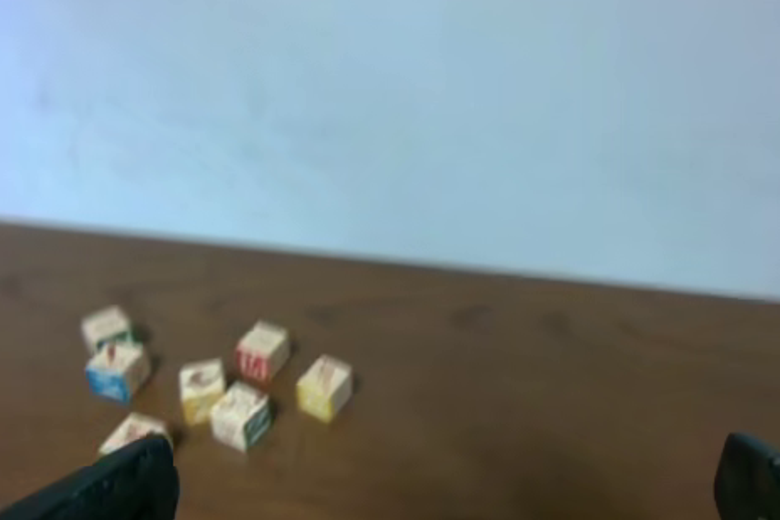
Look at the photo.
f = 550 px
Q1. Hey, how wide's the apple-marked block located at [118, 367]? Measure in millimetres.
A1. 40 mm.

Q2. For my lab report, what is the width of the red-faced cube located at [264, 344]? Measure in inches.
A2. 1.9 in.

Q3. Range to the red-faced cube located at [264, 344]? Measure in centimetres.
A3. 44.8 cm.

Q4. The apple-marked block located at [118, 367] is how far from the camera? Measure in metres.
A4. 0.413 m.

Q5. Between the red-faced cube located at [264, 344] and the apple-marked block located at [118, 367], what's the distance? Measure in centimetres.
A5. 10.8 cm.

